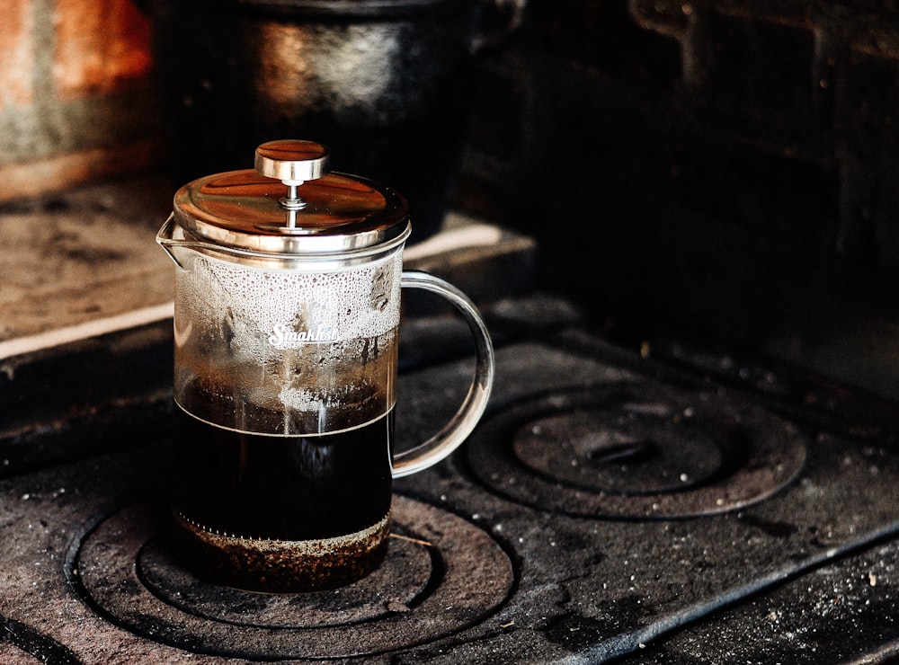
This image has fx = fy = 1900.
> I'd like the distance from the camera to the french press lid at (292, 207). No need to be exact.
83 centimetres
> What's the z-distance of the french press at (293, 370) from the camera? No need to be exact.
84 centimetres
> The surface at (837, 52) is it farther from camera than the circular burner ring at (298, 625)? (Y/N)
Y
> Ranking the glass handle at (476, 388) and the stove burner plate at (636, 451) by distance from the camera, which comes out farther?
the stove burner plate
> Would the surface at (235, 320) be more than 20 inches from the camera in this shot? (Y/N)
Y
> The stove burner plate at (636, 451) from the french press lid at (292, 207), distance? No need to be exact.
32 centimetres
